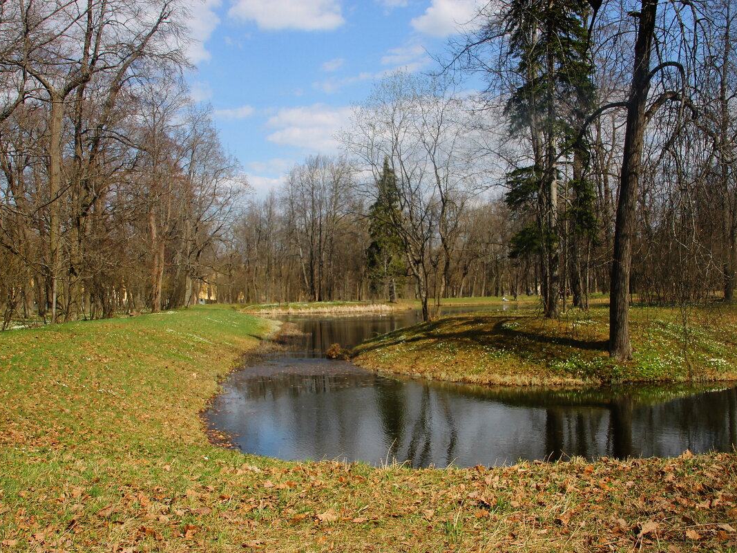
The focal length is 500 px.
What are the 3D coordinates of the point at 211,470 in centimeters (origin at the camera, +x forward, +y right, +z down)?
(644, -204, 252)

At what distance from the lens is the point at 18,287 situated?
16.0m

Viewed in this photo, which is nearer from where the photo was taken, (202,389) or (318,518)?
(318,518)

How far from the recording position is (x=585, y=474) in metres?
5.86

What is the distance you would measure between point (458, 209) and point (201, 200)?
2713cm

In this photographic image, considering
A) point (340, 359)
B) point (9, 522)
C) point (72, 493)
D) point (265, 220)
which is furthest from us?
point (265, 220)

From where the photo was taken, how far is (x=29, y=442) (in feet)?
24.0

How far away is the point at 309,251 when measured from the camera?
236ft

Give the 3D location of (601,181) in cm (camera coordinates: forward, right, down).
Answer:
(1745, 809, -330)

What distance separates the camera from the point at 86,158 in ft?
64.2

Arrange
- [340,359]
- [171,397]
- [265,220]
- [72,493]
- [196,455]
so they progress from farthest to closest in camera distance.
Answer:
[265,220] → [340,359] → [171,397] → [196,455] → [72,493]

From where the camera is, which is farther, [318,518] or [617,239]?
[617,239]

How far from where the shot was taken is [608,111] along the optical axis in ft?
47.7

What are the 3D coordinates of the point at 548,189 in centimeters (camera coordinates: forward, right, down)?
(1365, 489, -238)

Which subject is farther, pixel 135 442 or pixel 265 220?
pixel 265 220

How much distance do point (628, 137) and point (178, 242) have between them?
38715 mm

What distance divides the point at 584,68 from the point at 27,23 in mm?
9939

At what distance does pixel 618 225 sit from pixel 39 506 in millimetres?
13577

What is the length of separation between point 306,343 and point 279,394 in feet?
44.2

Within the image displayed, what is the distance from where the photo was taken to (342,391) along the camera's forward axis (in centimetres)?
1596

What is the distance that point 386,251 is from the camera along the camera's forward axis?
193ft

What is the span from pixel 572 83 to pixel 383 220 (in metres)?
18.5

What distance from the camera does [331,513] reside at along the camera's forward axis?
15.5 ft
